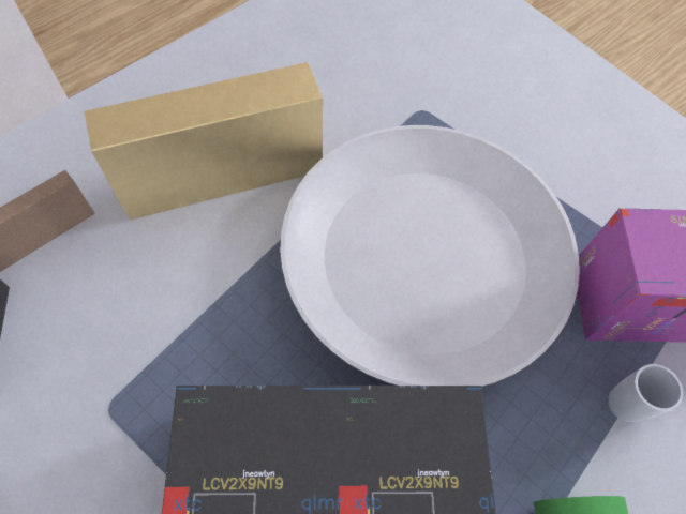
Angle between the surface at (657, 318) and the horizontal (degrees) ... 90
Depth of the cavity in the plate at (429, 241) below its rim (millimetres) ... 24
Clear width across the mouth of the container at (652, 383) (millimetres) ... 29
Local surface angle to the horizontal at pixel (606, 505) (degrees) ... 11
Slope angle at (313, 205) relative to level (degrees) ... 36
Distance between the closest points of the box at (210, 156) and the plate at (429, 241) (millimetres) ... 5
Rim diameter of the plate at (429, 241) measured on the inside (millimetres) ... 226
